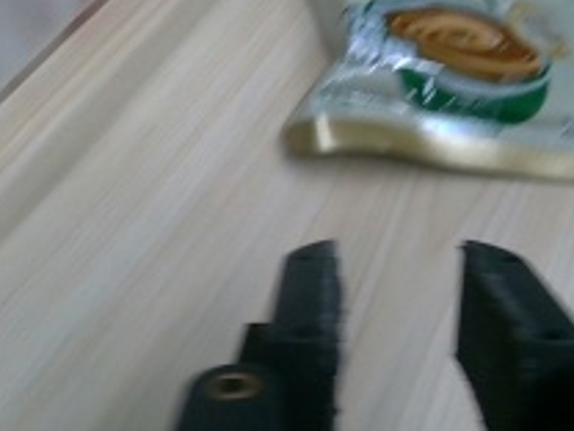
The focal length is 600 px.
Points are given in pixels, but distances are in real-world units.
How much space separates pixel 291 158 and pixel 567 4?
0.461ft

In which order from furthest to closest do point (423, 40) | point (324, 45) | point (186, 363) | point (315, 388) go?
point (324, 45), point (423, 40), point (186, 363), point (315, 388)

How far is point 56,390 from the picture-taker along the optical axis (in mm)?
147

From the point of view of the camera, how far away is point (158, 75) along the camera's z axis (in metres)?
0.199

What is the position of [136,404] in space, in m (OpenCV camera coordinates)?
(-0.036, 0.046, 0.148)

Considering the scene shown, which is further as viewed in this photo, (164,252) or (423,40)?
(423,40)

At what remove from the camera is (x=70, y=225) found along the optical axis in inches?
6.69

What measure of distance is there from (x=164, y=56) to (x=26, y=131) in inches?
1.94

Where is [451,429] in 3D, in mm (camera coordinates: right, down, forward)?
(43, 57, 152)

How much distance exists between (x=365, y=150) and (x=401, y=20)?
0.145 feet

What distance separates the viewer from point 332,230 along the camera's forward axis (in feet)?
0.583

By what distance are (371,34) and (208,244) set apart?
0.082m

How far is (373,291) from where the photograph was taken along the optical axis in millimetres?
169

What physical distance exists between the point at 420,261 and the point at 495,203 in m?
0.036

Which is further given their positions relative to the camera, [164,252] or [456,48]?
[456,48]

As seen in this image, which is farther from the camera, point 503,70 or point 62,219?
point 503,70

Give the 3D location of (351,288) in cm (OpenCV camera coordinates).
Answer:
(1.9, 2.1, 16.9)

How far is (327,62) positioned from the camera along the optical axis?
0.210m

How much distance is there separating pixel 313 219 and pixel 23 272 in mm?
79

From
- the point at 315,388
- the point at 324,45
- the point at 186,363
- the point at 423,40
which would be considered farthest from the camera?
the point at 324,45

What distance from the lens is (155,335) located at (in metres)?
0.157

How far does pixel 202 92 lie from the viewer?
7.80 inches

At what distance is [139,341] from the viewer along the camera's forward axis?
156mm
